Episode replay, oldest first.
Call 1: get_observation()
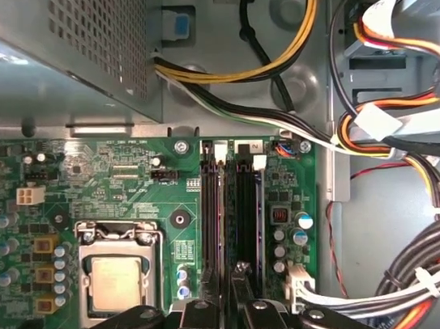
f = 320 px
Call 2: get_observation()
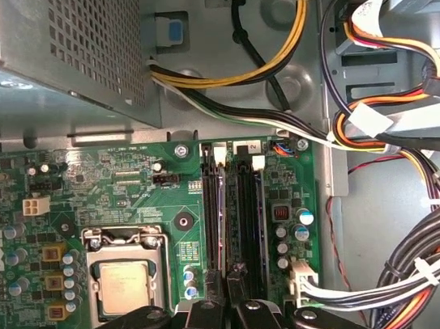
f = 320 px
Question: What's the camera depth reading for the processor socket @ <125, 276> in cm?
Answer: About 19.2 cm.

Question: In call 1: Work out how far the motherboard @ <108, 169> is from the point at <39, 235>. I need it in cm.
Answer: About 5.8 cm.

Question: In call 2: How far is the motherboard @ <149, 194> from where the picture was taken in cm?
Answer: About 19.6 cm.

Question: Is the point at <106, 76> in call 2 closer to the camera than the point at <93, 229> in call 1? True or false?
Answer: True.

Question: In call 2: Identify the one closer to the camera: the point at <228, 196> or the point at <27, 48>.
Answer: The point at <27, 48>.

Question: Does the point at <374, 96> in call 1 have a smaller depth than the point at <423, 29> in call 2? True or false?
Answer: False.

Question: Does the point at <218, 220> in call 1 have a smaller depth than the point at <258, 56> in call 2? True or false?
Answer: True.

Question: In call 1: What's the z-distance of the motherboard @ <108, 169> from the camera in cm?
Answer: About 19.2 cm.

